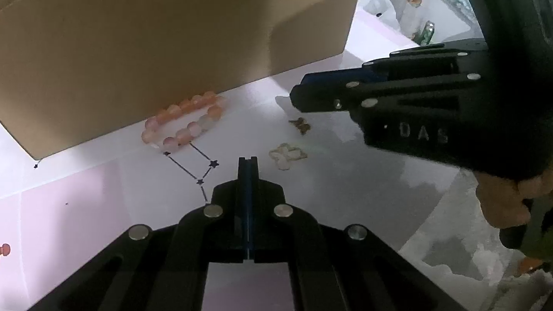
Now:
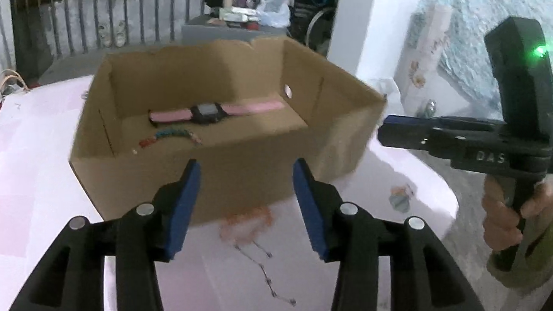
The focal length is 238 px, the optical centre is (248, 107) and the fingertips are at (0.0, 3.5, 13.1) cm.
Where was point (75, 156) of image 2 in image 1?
out of view
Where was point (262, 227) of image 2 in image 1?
[203, 121]
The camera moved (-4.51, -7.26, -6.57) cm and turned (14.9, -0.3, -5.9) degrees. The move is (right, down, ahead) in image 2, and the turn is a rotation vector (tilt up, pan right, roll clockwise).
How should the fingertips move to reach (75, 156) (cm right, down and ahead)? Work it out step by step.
Same point in image 1: out of view, so can't triangulate
Estimated depth ≈ 12.5 cm
Right of the camera ≈ -11.5 cm
Down from the camera ≈ 3.3 cm
From the fingertips = (right, down, depth) − fingertips = (-11.5, 3.3, 12.5) − (0.0, 3.5, 13.1) = (-11.5, -0.2, -0.6) cm
Between the fingers? no
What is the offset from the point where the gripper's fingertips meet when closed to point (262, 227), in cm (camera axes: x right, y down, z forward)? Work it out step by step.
Same point in image 1: (203, 121)
Lens distortion: noticeable, but triangulation still works here
With the camera's turn undone = (203, 121) rotated by (-14.9, 0.3, 5.9) degrees = (198, 180)
Disparity in x = 198 − 262 = -64 px
Pixels from centre = 198 − 248 = -50 px
Depth = (focal length × move right − pixels from centre × move ahead) ÷ disparity = (238 × (-4.51) − (-50) × (-6.57)) ÷ (-64) = (-1073.38 − 328.5) ÷ (-64) = -1401.88 ÷ (-64) = 21.9 cm
Right of the camera ≈ 1.4 cm
Down from the camera ≈ 12.2 cm
From the fingertips = (right, down, depth) − fingertips = (1.4, 12.2, 21.9) − (0.0, 3.5, 13.1) = (1.4, 8.7, 8.8) cm
Between the fingers? no
